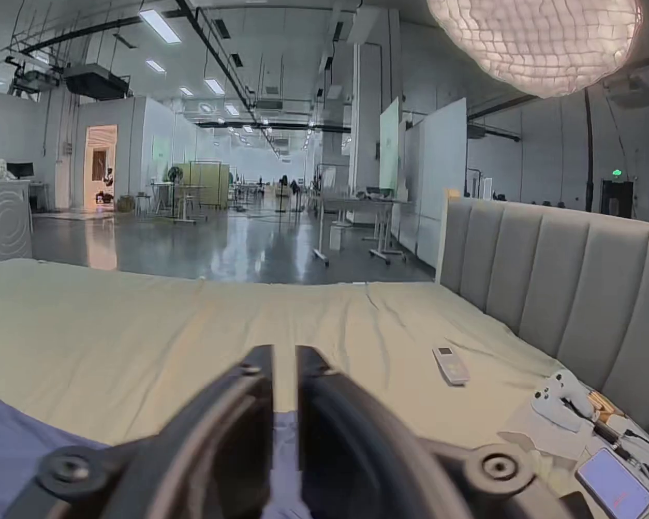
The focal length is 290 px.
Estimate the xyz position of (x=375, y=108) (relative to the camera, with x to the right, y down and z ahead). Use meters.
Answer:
(1.147, -3.117, 5.595)

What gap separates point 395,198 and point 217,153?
512.9cm

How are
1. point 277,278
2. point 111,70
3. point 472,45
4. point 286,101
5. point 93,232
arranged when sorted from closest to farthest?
point 472,45 < point 277,278 < point 93,232 < point 111,70 < point 286,101

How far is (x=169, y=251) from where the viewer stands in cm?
329.1

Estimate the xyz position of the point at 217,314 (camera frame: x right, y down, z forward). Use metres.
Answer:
(-0.295, 0.158, 0.776)

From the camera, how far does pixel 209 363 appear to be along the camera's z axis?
1.793 ft

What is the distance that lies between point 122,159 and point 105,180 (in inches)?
30.56

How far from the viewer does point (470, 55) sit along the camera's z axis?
36.64 inches

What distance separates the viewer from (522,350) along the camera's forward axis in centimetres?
62.8

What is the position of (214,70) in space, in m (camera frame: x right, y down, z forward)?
(-2.783, -4.876, 6.160)

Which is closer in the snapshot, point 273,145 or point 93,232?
point 93,232

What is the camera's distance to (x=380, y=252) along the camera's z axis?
12.225 feet

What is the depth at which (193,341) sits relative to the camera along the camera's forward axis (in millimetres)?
617

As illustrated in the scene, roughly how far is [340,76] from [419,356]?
290.59 inches

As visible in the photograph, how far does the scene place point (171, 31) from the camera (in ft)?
10.88

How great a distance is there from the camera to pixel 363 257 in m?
3.74

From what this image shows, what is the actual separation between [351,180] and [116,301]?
5851 mm

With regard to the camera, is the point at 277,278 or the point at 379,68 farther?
the point at 379,68

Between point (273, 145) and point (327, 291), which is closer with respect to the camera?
point (327, 291)

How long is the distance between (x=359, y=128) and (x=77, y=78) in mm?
6545

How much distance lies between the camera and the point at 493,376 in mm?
549

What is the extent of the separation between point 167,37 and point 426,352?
18.271 feet

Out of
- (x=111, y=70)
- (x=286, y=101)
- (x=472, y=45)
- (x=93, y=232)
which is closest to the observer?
(x=472, y=45)
